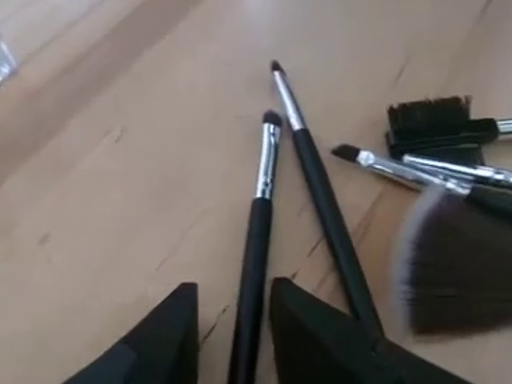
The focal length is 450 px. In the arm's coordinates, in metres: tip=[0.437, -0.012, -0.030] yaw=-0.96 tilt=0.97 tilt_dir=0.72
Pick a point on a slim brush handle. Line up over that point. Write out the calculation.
Slim brush handle: at (243, 349)
Spot straight below the gripper: (238, 306)
Offset right in the image ≈ 0.001 m
Offset up in the image ≈ -0.013 m
Image right, in the arm's axes = (cos(yaw), sin(yaw)) = (cos(-0.96), sin(-0.96)) = (0.574, -0.819)
Image up, in the arm's axes = (-sin(yaw), cos(yaw)) = (0.819, 0.574)
Move = offset right × image right + offset up × image up = 0.001 × (0.574, -0.819) + (-0.013) × (0.819, 0.574) = (-0.010, -0.008) m
Target = tip + move = (0.437, -0.012) + (-0.010, -0.008) = (0.427, -0.020) m
Distance to move = √((-0.010)² + (-0.008)²) = 0.013 m
Lined up already (within 0.02 m)? 0.013 < 0.02, so yes
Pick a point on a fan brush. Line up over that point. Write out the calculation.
Fan brush: at (458, 264)
Spot straight below the gripper: (238, 306)
Offset right in the image ≈ 0.053 m
Offset up in the image ≈ 0.006 m
Image right, in the arm's axes = (cos(yaw), sin(yaw)) = (cos(-0.96), sin(-0.96)) = (0.574, -0.819)
Image up, in the arm's axes = (-sin(yaw), cos(yaw)) = (0.819, 0.574)
Move = offset right × image right + offset up × image up = 0.053 × (0.574, -0.819) + 0.006 × (0.819, 0.574) = (0.035, -0.040) m
Target = tip + move = (0.437, -0.012) + (0.035, -0.040) = (0.472, -0.052) m
Distance to move = √(0.035² + (-0.040)²) = 0.053 m
Lined up already (within 0.02 m)? 0.053 ≥ 0.02, so no
